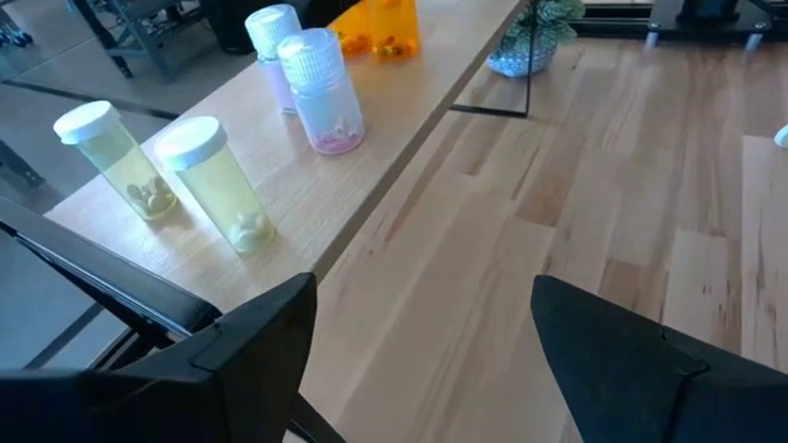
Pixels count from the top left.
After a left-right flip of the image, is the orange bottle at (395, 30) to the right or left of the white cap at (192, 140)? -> Left.
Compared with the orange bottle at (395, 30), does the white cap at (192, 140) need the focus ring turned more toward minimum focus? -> Yes.
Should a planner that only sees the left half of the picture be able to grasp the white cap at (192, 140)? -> Yes.
